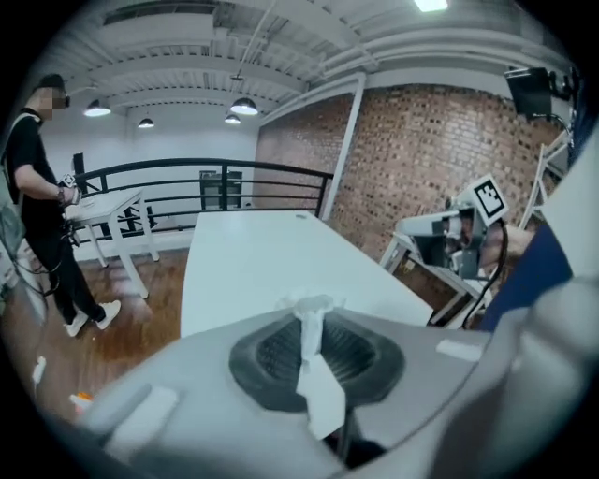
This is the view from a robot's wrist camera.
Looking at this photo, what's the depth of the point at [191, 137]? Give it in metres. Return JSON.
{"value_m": 3.472}
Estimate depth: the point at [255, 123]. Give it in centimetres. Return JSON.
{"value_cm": 444.5}
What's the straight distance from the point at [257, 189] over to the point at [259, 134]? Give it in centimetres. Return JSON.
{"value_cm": 226.6}
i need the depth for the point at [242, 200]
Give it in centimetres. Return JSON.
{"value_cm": 565.3}
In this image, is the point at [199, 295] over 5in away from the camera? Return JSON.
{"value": true}
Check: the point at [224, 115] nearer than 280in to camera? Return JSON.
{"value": true}
